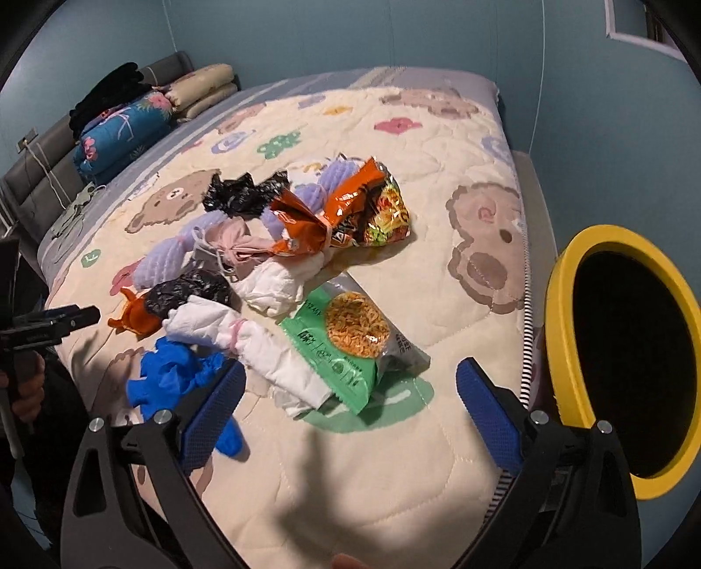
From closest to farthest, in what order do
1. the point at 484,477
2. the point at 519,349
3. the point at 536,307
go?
1. the point at 484,477
2. the point at 519,349
3. the point at 536,307

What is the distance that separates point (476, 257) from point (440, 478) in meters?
0.178

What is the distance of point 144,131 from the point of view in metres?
0.972

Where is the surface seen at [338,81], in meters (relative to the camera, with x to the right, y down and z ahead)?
(-0.066, -0.993, 1.045)

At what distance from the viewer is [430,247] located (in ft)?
0.764

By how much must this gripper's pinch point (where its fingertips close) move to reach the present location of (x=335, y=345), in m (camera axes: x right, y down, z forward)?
(-0.011, 0.002, 0.035)

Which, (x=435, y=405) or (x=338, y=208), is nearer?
(x=435, y=405)

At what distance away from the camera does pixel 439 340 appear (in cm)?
18.0

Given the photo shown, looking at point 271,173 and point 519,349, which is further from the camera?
point 271,173

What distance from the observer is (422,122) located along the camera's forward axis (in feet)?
1.347

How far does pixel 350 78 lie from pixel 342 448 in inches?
57.20

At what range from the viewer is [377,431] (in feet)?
0.477

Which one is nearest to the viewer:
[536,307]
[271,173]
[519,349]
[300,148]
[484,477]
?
[484,477]

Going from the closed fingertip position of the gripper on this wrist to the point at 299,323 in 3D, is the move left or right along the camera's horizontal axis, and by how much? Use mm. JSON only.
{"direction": "left", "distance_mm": 35}

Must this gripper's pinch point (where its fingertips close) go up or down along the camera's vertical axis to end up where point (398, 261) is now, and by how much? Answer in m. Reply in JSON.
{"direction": "up", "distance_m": 0.056}

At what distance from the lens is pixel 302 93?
3.138ft

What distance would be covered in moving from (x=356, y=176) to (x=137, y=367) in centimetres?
29.4

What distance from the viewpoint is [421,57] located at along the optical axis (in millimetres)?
1093

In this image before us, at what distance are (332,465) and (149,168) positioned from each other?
45.79 inches

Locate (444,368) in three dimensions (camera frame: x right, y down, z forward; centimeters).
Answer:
(6.2, 5.6, 16.6)

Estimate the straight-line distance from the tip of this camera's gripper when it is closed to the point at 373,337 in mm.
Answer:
30

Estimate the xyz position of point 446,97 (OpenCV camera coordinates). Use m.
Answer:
(0.223, -0.436, 0.491)

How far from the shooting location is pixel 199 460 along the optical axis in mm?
61

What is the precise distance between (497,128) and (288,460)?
0.602 meters

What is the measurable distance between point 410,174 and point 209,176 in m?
0.389

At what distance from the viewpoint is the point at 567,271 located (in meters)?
0.164

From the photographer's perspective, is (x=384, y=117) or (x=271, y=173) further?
(x=384, y=117)
